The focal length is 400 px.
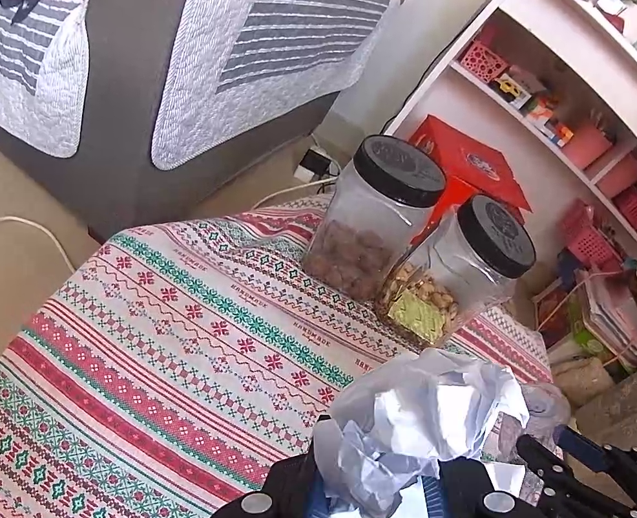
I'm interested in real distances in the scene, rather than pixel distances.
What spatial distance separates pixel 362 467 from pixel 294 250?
37.6 cm

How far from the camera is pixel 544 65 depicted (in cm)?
84.4

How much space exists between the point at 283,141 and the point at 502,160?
1.948 feet

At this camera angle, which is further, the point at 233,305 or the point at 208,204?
the point at 208,204

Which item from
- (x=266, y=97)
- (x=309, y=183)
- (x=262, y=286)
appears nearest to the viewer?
(x=262, y=286)

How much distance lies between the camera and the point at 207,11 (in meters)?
0.354

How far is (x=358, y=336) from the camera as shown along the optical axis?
0.405 m

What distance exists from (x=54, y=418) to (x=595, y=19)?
868 millimetres

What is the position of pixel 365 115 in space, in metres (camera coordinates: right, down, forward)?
(0.129, -0.441, 1.156)

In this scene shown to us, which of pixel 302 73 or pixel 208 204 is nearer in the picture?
pixel 302 73

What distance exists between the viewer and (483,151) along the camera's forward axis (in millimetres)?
992

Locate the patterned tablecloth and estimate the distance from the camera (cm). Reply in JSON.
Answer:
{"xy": [160, 368], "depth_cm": 29.4}

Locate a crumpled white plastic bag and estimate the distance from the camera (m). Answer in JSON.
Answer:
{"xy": [425, 420], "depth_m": 0.090}

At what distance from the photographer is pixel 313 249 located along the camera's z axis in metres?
0.421

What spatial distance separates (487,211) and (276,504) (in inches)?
13.73

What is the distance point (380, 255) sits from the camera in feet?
1.318

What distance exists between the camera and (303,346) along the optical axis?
36.7 cm

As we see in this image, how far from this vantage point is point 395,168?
349 mm

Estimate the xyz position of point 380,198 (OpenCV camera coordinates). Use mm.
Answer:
(54, -55, 352)

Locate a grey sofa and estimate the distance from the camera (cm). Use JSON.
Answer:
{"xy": [141, 64], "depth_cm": 38.9}
